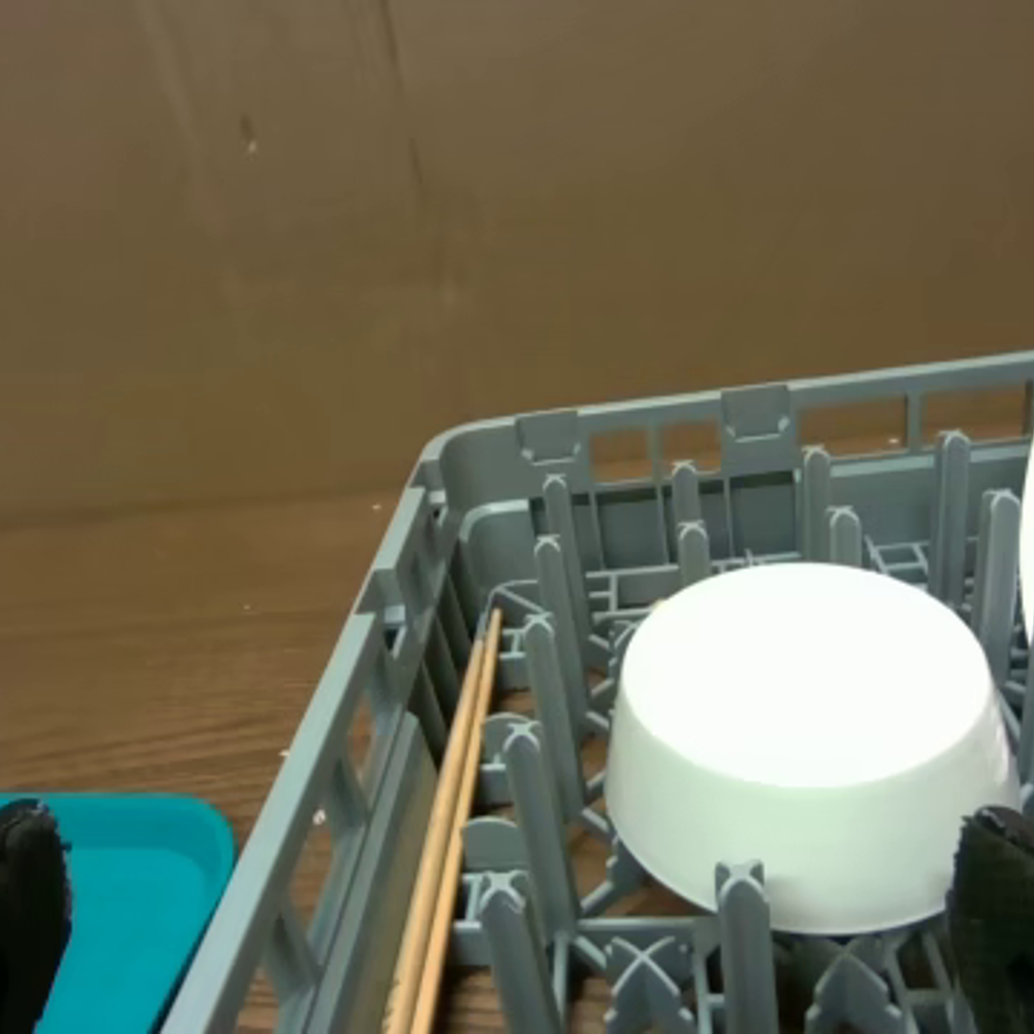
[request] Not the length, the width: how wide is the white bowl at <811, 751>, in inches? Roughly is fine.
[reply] Edge to edge, the white bowl at <811, 751> spans 4 inches.
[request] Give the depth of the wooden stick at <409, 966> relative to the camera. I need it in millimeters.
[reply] The camera is separated from the wooden stick at <409, 966> by 268 millimeters.
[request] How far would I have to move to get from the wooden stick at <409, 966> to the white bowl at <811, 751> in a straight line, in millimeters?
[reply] The wooden stick at <409, 966> and the white bowl at <811, 751> are 132 millimeters apart.
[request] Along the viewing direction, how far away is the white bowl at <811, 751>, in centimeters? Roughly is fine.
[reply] The distance between the lens and the white bowl at <811, 751> is 23 centimeters.
